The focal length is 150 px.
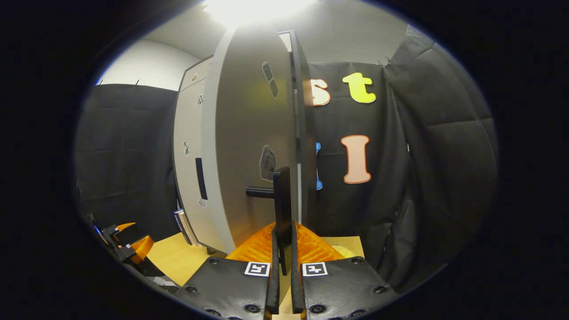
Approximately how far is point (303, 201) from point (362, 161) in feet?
2.023

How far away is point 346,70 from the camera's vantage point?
761 mm

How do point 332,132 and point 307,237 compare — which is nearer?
point 307,237

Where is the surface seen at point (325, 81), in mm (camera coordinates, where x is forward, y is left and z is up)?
(809, -274, 641)

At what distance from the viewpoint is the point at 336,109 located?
0.794 m

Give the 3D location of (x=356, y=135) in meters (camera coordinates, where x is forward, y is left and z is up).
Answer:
(0.766, -0.427, 0.191)

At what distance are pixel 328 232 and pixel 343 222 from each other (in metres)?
0.131

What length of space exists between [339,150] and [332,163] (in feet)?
0.318

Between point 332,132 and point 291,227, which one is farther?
point 332,132

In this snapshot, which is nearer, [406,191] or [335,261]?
[335,261]

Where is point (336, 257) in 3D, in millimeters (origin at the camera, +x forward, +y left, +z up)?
(73, -35, -73)

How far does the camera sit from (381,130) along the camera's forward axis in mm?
716

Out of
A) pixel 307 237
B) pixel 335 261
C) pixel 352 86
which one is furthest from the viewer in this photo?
pixel 352 86

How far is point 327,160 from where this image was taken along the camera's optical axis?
0.816 metres

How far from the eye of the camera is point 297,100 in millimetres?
299

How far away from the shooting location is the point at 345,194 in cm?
79.4

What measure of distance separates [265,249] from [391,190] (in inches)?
35.55

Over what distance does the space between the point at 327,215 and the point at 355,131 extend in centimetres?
61.6

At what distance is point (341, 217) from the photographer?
803 mm

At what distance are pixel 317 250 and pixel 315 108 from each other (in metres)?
0.891

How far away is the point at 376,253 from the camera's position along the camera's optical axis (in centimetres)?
65.9

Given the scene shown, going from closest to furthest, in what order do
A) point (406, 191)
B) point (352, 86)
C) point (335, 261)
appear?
point (335, 261) < point (406, 191) < point (352, 86)

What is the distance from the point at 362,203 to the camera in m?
0.761
